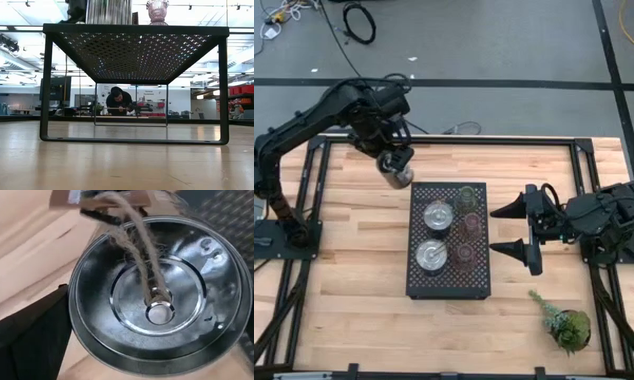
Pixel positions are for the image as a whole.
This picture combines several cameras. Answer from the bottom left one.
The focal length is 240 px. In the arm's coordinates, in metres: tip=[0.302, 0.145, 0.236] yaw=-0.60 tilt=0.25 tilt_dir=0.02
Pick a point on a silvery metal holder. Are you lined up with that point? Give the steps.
Silvery metal holder: at (159, 314)
Spot straight below the gripper: (160, 298)
Gap right in the picture ≈ -0.006 m
Gap up in the picture ≈ 0.001 m
Picture right, in the arm's axes = (cos(yaw), sin(yaw)) = (cos(-0.60), sin(-0.60)) = (0.825, -0.565)
Picture up, in the arm's axes = (-sin(yaw), cos(yaw)) = (0.565, 0.825)
Move = gap right * picture right + gap up * picture up = -0.006 * (0.825, -0.565) + 0.001 * (0.565, 0.825) = (-0.004, 0.004) m
Goal = tip + move = (0.302, 0.145) + (-0.004, 0.004) = (0.298, 0.149) m
Distance to move = sqrt((-0.004)^2 + 0.004^2) = 0.006 m
Lined up (within 0.02 m)? 0.006 < 0.02, so yes
